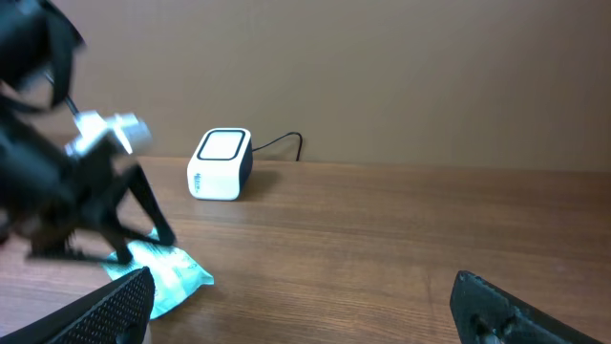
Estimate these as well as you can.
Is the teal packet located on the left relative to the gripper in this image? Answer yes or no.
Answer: Yes.
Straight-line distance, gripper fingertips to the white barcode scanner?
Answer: The distance separating the white barcode scanner from the fingertips is 16.5 inches.
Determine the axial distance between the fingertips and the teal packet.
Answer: The teal packet lies ahead of the gripper tips, along the gripper axis, by 6.4 inches.
